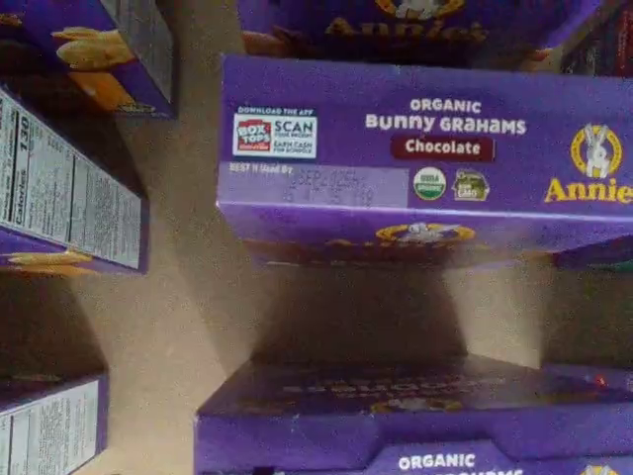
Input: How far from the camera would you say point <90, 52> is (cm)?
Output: 27.6cm.
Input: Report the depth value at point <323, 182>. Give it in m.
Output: It's about 0.176m away.
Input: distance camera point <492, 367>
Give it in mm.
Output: Somewhere near 290mm.
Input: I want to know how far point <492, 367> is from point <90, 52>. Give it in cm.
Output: Straight line: 24.0cm.
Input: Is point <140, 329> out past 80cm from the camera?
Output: no
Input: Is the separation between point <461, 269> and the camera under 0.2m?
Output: no
